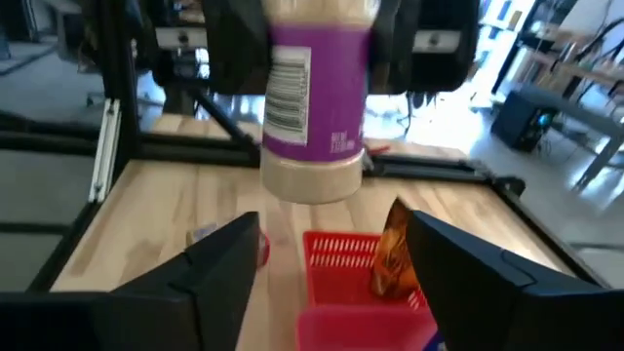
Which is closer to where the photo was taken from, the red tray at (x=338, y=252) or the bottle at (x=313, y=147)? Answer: bottle
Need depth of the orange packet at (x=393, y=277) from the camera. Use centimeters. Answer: 38.3
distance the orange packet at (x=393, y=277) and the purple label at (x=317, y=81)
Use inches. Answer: 13.1
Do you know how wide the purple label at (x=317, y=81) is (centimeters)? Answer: 3.5
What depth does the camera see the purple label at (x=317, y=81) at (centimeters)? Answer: 10.6
